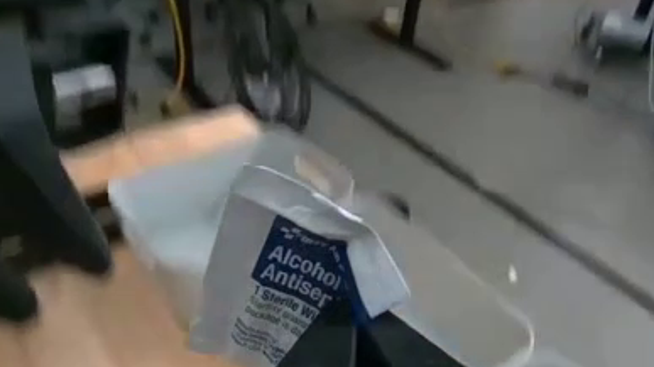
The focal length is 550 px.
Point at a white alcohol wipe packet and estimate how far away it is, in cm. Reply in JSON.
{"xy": [299, 254], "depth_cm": 10.5}
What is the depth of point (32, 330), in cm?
45.4
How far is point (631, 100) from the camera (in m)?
2.87
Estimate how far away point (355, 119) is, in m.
2.53
